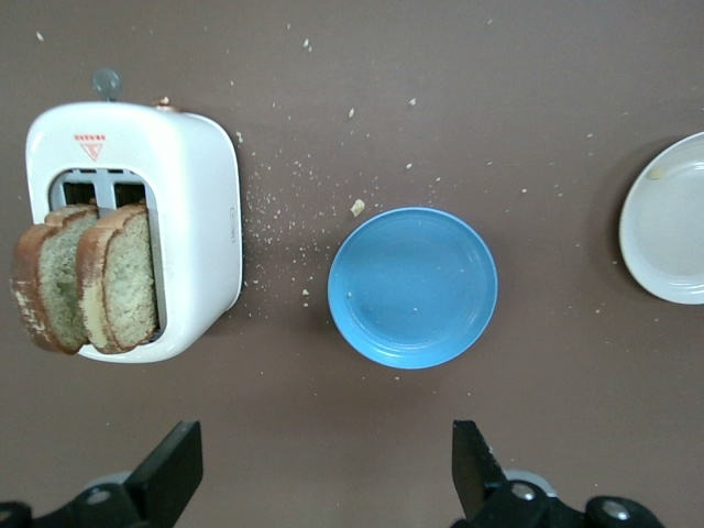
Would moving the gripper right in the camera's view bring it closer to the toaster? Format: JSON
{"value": "no"}

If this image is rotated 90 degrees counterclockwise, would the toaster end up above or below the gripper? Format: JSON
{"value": "below"}

